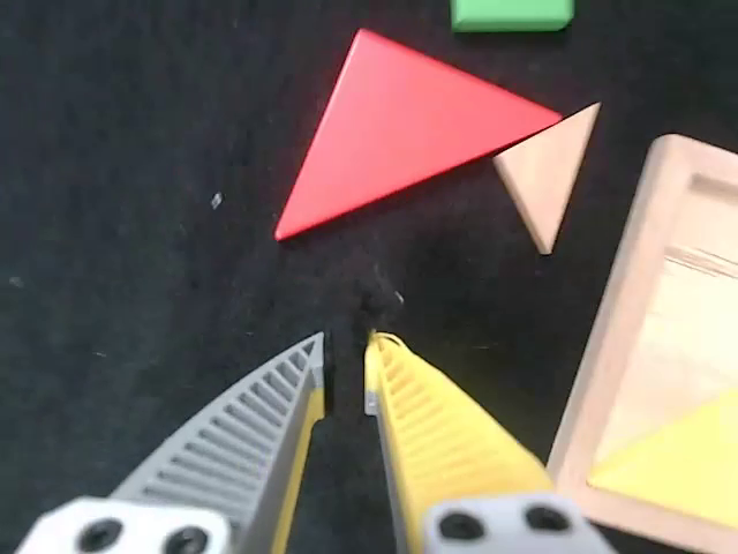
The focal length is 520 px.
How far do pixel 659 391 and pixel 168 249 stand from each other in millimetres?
161

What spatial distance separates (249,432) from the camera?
95 millimetres

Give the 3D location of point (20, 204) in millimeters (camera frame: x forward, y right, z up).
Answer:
(163, -104, 20)

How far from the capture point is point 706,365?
16.8 cm

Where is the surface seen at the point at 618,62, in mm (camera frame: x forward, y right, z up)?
(165, 82, 65)

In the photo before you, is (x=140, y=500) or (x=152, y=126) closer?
(x=140, y=500)

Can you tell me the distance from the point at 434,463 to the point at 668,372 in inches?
4.59

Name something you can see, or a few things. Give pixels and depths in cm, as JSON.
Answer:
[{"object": "tan triangle", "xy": [549, 173], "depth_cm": 15.8}, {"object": "red triangle", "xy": [404, 133], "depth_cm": 15.5}]

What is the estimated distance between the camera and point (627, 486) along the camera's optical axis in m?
0.165

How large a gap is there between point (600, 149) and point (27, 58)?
0.592ft

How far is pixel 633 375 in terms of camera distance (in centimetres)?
16.7

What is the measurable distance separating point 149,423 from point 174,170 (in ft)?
0.259

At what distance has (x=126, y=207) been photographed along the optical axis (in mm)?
163

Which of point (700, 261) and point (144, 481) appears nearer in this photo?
point (144, 481)

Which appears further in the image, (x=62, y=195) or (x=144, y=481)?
(x=62, y=195)

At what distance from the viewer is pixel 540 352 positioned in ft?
0.547

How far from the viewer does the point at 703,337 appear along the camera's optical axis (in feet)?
0.550

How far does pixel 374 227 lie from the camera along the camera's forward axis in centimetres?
16.4
